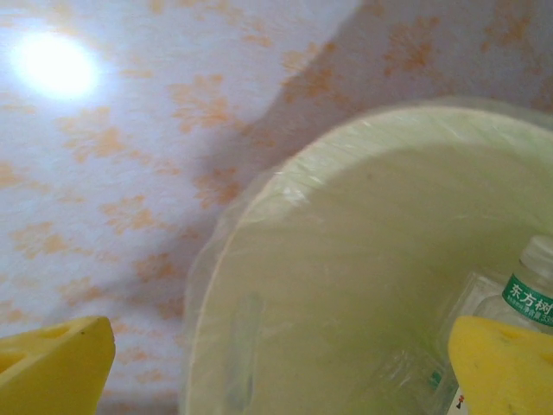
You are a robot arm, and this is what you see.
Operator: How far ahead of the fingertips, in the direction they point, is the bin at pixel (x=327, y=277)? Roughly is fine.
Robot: about 7in
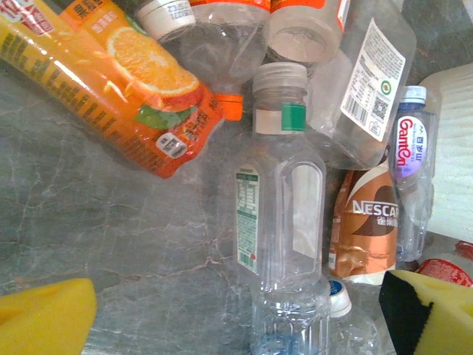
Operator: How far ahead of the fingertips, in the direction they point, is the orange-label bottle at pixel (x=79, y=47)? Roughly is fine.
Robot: about 3in
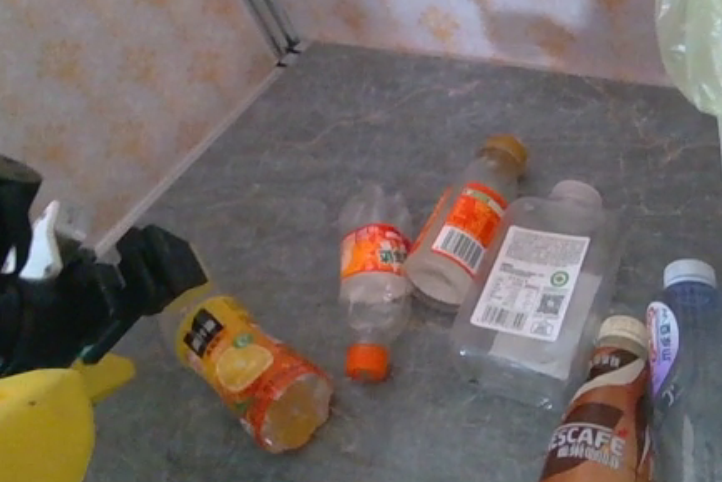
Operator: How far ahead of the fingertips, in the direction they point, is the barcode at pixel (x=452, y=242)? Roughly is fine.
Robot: about 13in
